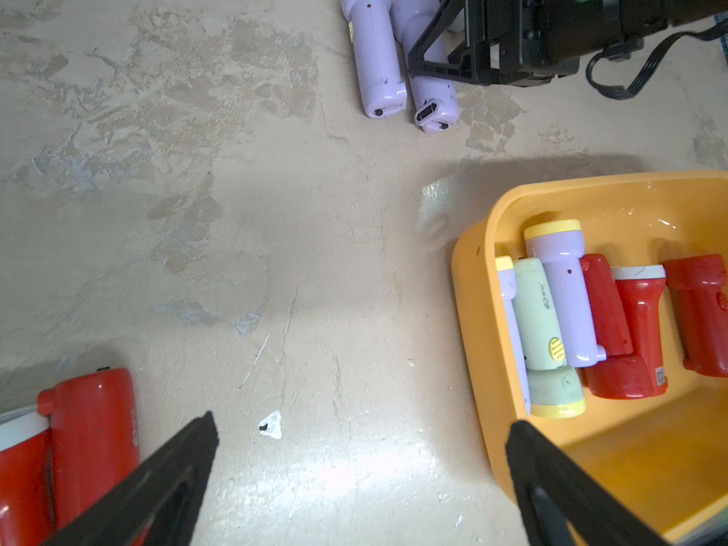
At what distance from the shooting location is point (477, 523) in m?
0.250

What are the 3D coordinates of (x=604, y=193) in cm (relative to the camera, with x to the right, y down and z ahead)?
(20.8, -6.5, 26.1)

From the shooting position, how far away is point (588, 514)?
0.063 metres

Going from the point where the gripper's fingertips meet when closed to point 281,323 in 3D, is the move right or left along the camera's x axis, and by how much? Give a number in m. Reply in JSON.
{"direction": "left", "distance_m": 0.063}

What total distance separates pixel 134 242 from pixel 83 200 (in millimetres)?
42

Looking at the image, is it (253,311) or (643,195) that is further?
(643,195)

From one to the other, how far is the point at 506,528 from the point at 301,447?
0.606ft

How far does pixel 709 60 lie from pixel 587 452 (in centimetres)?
59.4

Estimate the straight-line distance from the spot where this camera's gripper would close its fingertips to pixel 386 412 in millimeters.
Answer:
158

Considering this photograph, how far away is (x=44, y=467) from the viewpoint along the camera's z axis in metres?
0.165

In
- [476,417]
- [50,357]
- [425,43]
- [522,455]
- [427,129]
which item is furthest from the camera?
[427,129]

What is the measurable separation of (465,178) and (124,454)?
32.0 cm

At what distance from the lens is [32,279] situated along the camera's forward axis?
19.4cm

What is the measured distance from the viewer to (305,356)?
9.17 inches

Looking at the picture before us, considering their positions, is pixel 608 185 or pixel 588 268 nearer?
pixel 608 185

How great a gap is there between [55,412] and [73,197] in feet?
0.424

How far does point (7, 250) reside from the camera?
19.3cm

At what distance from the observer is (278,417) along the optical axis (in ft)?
0.727

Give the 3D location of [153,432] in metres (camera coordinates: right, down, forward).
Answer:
(-0.135, 0.096, 0.200)

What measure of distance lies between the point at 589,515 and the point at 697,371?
0.413 m

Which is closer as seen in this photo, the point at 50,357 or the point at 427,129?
the point at 50,357

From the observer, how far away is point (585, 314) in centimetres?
26.3

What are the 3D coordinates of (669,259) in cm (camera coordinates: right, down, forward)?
(36.2, -1.6, 35.8)

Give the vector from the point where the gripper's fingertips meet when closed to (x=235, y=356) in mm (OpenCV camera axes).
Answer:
(-92, 7, 123)

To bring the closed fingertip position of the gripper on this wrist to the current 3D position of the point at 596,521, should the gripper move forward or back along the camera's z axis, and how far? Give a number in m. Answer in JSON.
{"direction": "back", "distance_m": 0.035}

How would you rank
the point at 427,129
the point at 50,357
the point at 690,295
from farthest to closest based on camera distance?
the point at 690,295 > the point at 427,129 > the point at 50,357

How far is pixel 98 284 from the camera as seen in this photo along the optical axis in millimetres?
203
